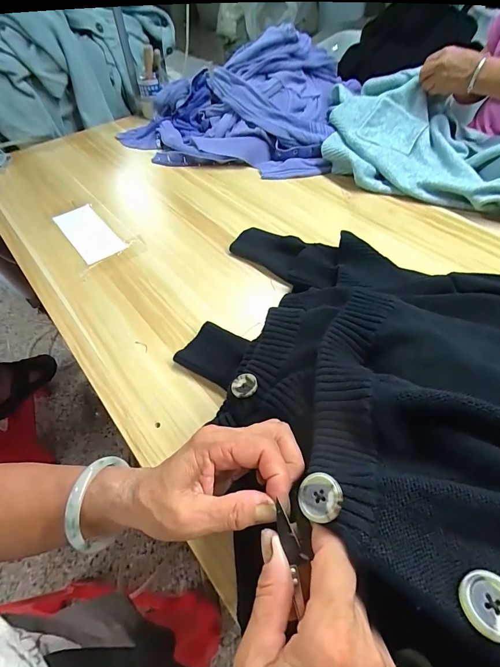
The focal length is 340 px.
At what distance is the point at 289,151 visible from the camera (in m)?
0.785

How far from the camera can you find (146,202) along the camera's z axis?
70.8 cm

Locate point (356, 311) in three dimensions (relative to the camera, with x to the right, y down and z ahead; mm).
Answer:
(101, -21, 322)

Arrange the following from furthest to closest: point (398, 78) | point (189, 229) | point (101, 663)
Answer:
point (398, 78), point (189, 229), point (101, 663)

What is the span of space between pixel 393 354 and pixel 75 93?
40.63 inches

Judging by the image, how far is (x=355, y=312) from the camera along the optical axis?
0.322m

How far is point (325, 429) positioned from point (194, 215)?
0.562m

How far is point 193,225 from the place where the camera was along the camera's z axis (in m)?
0.666

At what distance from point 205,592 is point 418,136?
1224 millimetres

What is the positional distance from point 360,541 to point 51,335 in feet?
5.016

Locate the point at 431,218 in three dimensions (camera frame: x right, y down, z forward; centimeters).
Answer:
(35.1, -22.3, 65.5)

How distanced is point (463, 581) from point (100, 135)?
1111 mm

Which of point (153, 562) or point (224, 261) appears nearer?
point (224, 261)

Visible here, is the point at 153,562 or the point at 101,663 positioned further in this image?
the point at 153,562

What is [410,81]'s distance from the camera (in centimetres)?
77.6

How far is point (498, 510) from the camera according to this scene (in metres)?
0.178

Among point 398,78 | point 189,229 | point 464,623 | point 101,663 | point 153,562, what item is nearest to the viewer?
point 464,623

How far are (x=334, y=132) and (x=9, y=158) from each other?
79.1 cm

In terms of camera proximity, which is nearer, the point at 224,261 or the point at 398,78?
the point at 224,261

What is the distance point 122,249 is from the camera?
0.637 meters

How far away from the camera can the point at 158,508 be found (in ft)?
0.707

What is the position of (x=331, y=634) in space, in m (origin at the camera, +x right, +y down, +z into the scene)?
(0.037, 0.135, 0.152)

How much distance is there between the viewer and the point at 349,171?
29.59 inches
